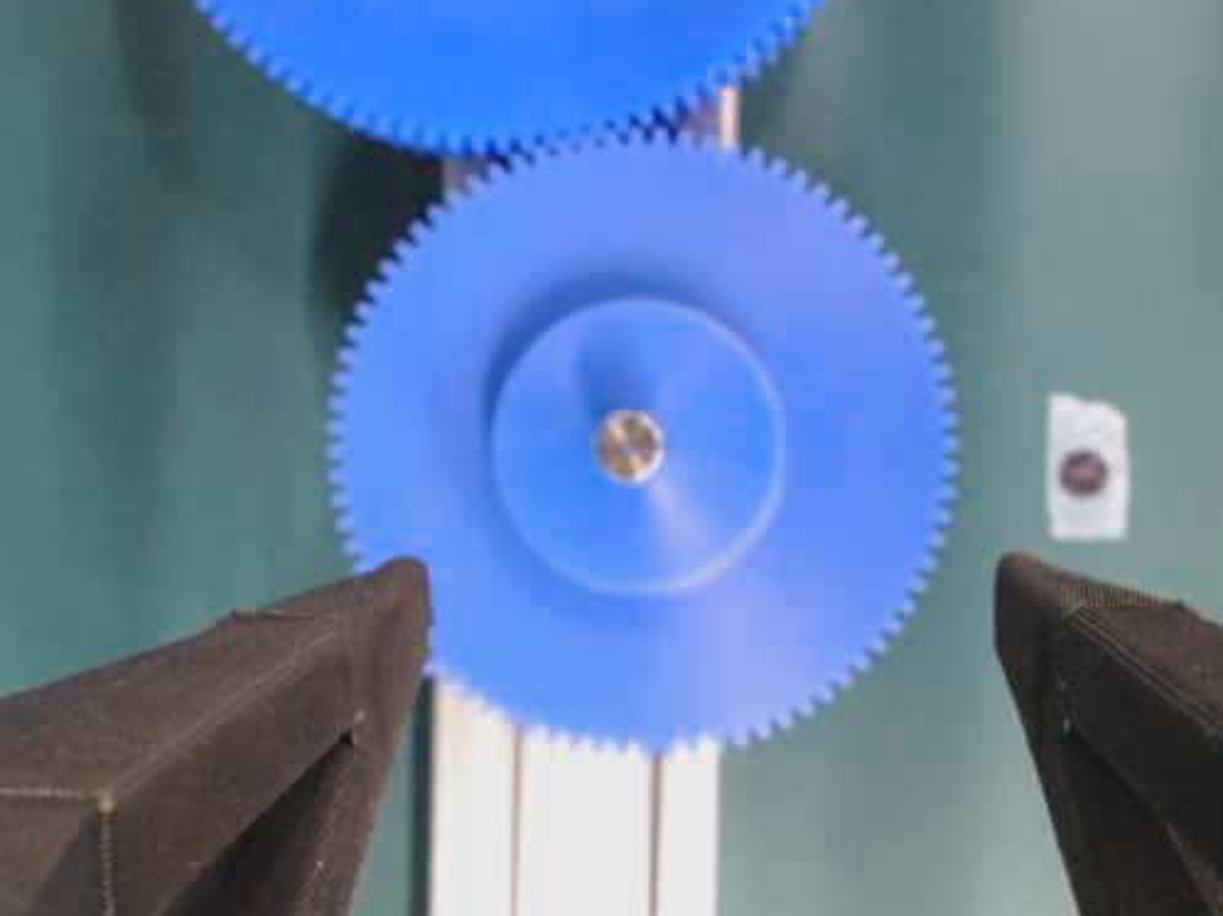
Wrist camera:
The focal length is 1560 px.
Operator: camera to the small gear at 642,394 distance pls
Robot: 29.2 cm.
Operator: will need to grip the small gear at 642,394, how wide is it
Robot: Just about 12.2 cm.
